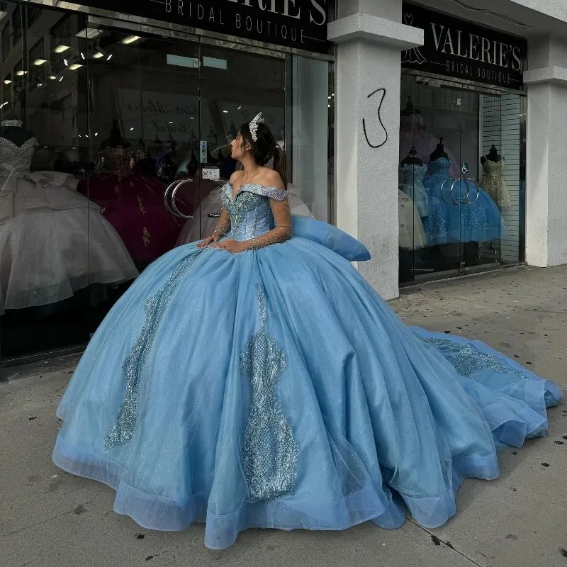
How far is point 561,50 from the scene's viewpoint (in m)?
8.44

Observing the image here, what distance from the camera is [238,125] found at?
5559 mm

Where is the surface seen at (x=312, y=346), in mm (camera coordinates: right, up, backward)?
(116, -247, -2316)

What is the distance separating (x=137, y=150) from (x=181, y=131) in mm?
436

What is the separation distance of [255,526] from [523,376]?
2025mm

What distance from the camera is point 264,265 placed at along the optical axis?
2586 mm

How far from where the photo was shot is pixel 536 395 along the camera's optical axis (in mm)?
3211

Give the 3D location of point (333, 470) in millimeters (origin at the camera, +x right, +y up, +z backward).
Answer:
(176, -661, -2076)

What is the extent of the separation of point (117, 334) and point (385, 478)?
4.17 ft

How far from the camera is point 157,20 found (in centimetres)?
479

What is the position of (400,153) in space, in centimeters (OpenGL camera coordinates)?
(136, 151, -684)

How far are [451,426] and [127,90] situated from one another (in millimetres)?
3834

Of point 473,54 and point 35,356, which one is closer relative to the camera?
point 35,356

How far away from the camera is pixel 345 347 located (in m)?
2.28

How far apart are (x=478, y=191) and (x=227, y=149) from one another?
173 inches

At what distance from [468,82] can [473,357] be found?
518 cm

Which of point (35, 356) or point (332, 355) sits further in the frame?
point (35, 356)

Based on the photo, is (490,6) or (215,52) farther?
(490,6)

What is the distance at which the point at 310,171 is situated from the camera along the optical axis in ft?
20.5

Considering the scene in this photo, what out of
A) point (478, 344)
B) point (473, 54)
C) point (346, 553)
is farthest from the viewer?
point (473, 54)

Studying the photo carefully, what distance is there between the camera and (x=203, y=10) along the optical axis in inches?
199

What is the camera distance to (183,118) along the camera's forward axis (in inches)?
204

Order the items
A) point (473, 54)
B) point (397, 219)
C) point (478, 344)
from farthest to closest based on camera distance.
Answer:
point (473, 54)
point (397, 219)
point (478, 344)
